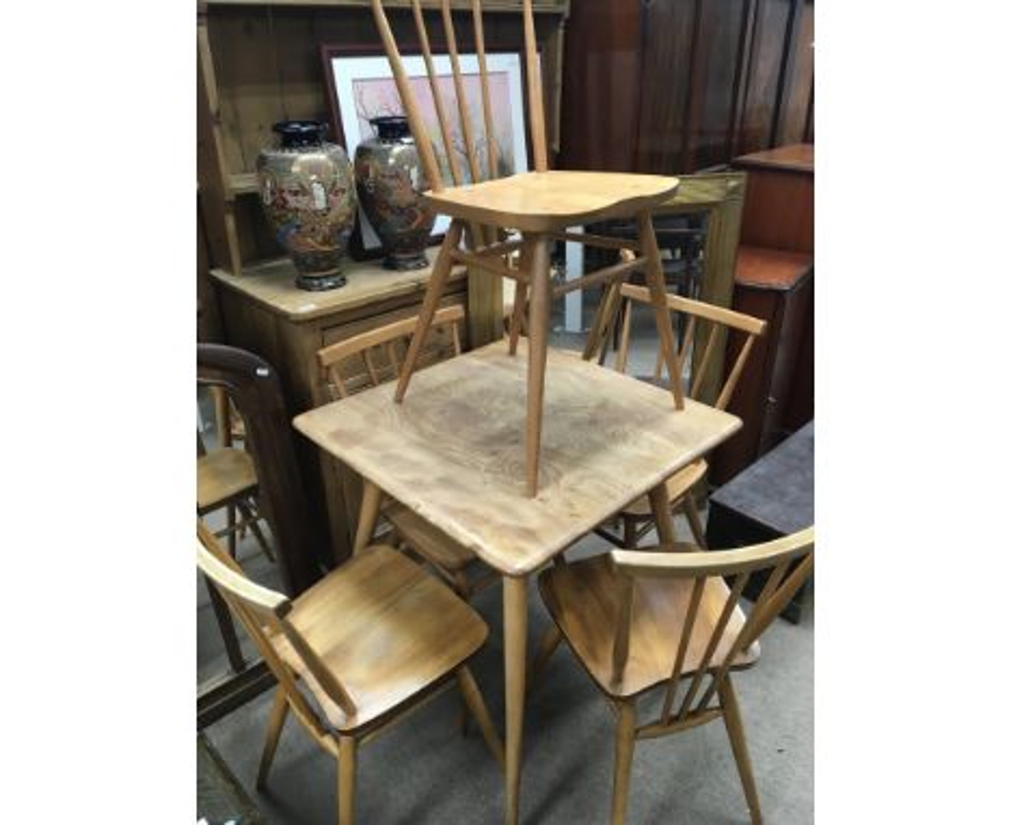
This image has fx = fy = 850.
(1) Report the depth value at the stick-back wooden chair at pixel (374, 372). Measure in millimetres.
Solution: 1982 millimetres
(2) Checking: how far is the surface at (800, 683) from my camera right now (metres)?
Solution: 2.083 metres
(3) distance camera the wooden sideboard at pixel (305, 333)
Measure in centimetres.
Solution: 195.1 centimetres
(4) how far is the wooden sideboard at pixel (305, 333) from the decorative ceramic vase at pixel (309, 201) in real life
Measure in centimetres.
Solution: 29.5 centimetres
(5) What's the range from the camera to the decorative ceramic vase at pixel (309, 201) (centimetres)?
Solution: 189.8 centimetres
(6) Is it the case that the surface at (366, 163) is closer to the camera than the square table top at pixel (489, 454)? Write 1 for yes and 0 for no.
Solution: 0
